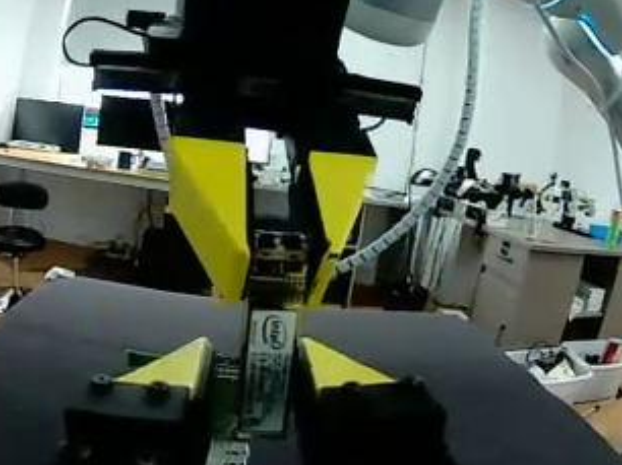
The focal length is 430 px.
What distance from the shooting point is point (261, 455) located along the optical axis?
1.066ft

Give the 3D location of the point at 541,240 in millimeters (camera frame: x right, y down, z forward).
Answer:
(1117, 67, 1856)

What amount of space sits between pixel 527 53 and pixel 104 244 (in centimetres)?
365.4

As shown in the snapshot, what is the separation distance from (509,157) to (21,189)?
131.64 inches

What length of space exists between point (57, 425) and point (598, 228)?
2.822 meters

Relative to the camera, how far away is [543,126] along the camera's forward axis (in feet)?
10.130

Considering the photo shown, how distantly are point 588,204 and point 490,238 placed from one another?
1260mm

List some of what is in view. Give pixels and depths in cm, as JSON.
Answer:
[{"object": "optical module", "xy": [269, 374], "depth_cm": 10.7}]

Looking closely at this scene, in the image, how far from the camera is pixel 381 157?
306.6cm

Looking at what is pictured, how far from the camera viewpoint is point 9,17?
2.144m

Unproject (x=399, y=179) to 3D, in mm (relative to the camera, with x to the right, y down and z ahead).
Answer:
(657, -378, 3104)

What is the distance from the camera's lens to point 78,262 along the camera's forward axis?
8.598 ft

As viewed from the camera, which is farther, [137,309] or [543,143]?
[543,143]

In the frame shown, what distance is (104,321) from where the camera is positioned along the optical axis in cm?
49.3

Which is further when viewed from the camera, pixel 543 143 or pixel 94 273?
pixel 543 143

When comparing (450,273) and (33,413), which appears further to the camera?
(450,273)

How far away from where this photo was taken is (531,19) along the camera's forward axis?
9.570ft

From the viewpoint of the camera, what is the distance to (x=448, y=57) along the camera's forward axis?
2.998m
